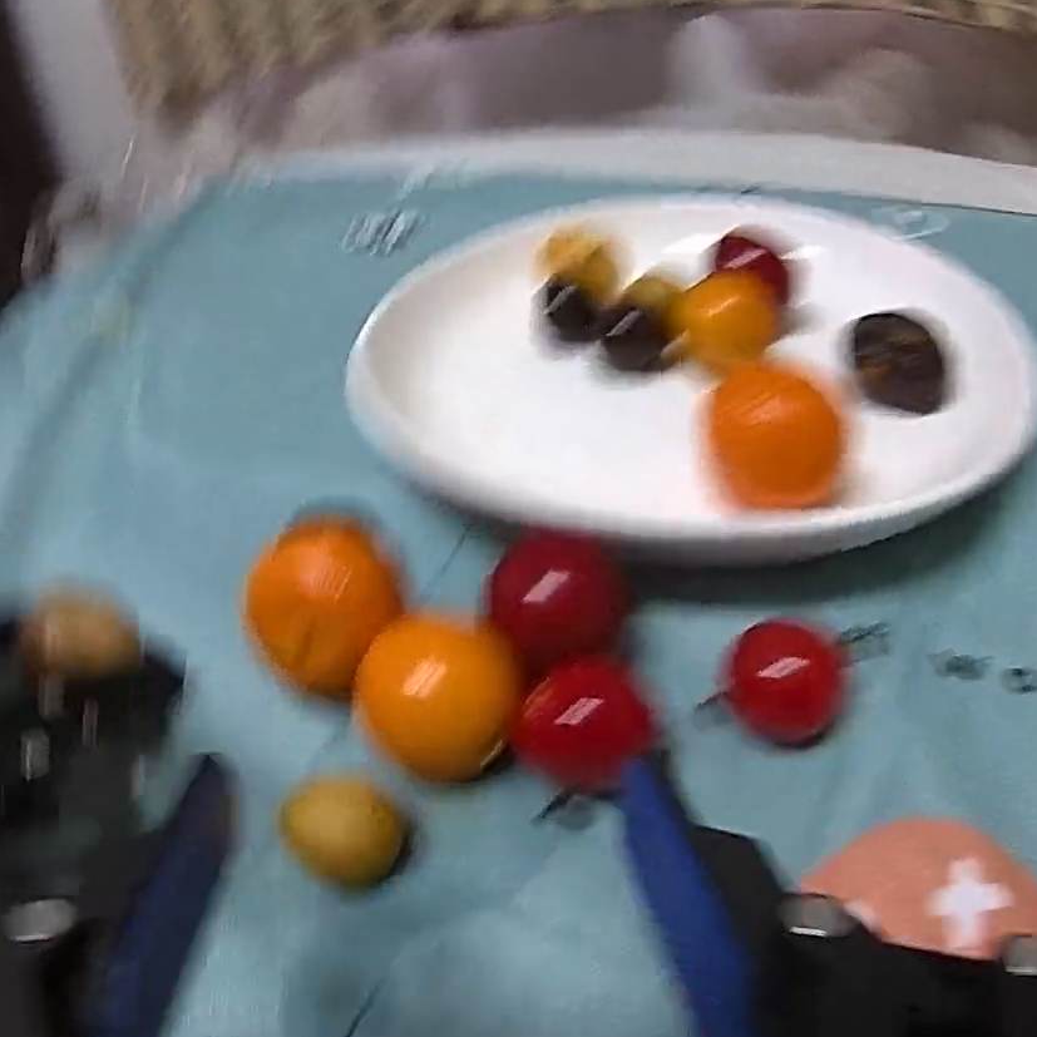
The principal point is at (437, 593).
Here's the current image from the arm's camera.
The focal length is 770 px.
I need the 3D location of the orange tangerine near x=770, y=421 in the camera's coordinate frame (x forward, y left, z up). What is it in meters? (0.194, -0.093, 0.040)
